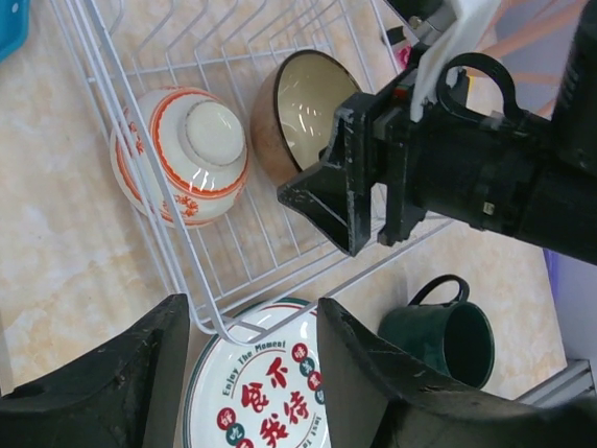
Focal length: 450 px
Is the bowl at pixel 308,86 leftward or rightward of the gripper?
right
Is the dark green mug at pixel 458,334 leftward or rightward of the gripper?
right
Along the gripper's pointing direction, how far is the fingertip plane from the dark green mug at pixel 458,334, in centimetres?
16.2
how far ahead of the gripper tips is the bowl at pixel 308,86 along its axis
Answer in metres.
0.279
